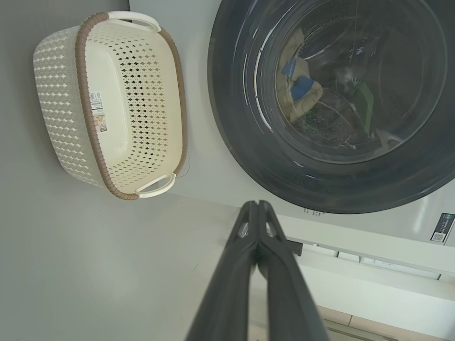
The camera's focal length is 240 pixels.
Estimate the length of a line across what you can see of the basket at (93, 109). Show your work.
Physical span ~ 23.5 cm
Endpoints: (44, 118), (183, 95)
Apparent span = sqrt((183 - 44)**2 + (118 - 95)**2) = 141 px
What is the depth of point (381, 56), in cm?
40.2
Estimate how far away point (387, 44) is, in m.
0.390
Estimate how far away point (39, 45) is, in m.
0.334
